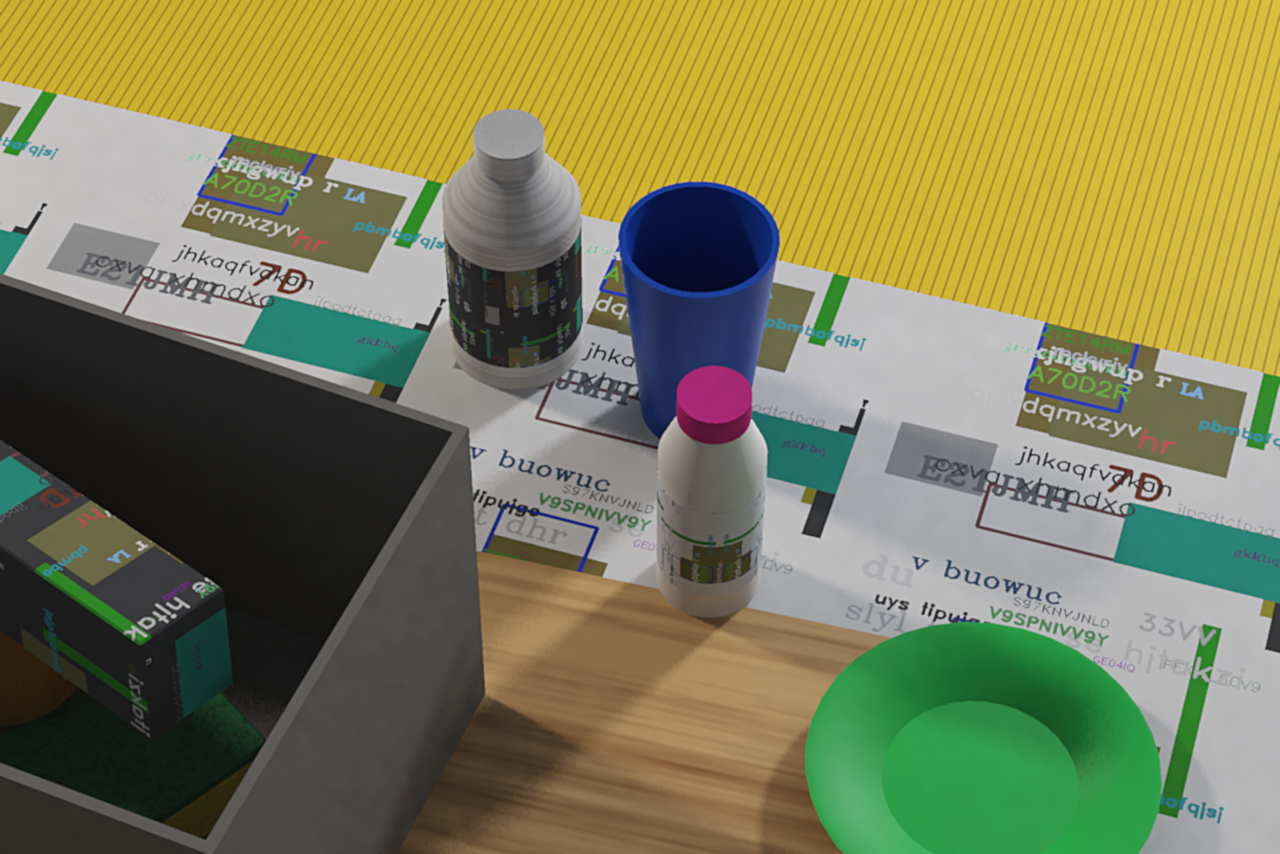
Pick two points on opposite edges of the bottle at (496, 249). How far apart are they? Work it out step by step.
Real size: about 5.9 cm
Opposite edges: (445, 251), (581, 247)
Size in the image = sqrt((581 - 445)^2 + (251 - 247)^2) = 136 px
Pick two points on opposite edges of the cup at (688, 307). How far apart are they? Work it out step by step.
Real size: about 6.1 cm
Opposite edges: (628, 316), (769, 296)
Size in the image = sqrt((769 - 628)^2 + (316 - 296)^2) = 142 px
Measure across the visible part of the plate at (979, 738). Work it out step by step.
Real size: about 13.9 cm
Opposite edges: (807, 738), (1153, 738)
Size in the image = 1153 - 807 = 346 px
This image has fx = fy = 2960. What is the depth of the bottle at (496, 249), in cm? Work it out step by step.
Distance from the camera = focal length * real size / size in the image = 2960 * 5.9 / 136 = 128.4 cm
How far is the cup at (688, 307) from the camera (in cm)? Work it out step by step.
Distance from the camera = focal length * real size / size in the image = 2960 * 6.1 / 142 = 127.2 cm
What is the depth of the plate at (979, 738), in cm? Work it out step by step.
Distance from the camera = focal length * real size / size in the image = 2960 * 13.9 / 346 = 118.9 cm
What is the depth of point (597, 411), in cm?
132.1
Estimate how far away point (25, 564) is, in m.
1.061
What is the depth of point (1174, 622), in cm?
124.6
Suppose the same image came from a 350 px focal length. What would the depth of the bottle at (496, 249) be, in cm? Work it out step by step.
Distance from the camera = focal length * real size / size in the image = 350 * 5.9 / 136 = 15.2 cm
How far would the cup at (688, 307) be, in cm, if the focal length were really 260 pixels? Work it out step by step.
Distance from the camera = focal length * real size / size in the image = 260 * 6.1 / 142 = 11.2 cm
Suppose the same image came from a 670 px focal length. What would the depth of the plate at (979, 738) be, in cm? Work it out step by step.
Distance from the camera = focal length * real size / size in the image = 670 * 13.9 / 346 = 26.9 cm
